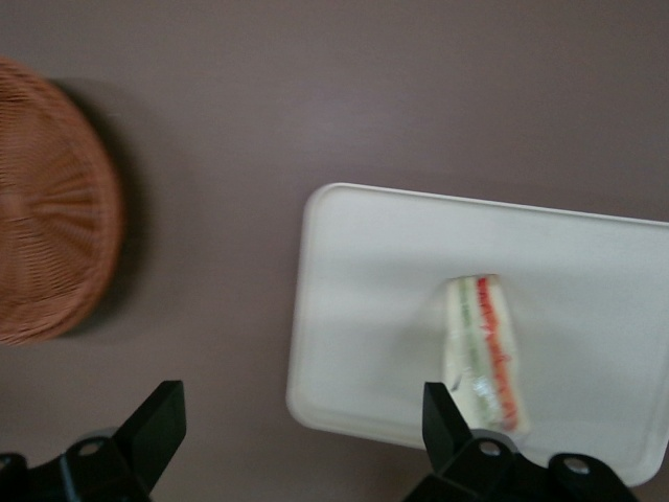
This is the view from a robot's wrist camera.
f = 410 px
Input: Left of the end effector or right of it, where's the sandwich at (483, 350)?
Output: right
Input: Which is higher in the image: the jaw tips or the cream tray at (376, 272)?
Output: the cream tray at (376, 272)
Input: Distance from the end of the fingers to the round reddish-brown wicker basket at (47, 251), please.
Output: 43.2 centimetres
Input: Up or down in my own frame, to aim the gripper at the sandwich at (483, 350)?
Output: down
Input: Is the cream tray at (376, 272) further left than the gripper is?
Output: no
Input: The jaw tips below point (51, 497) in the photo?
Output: no
